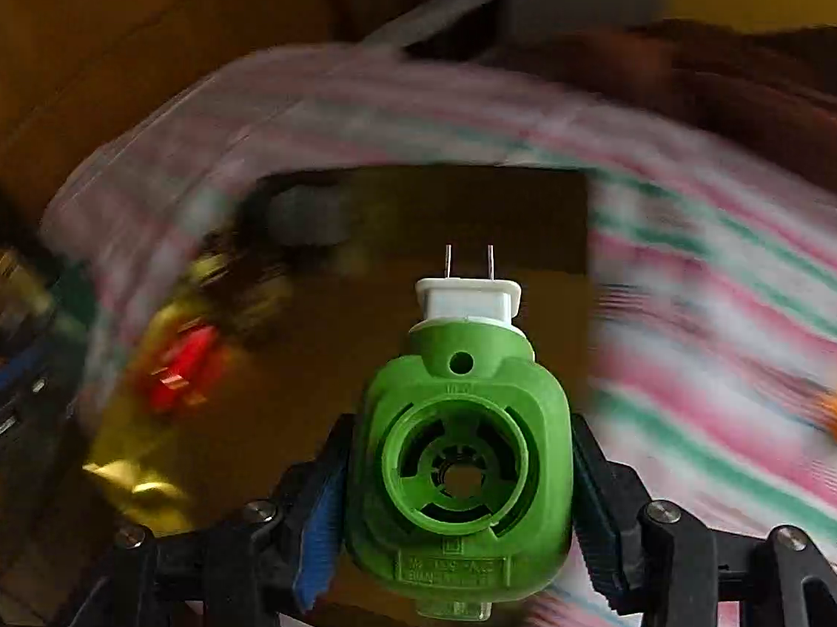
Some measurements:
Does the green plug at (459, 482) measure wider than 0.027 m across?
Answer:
yes
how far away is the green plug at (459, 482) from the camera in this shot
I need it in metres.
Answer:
0.093
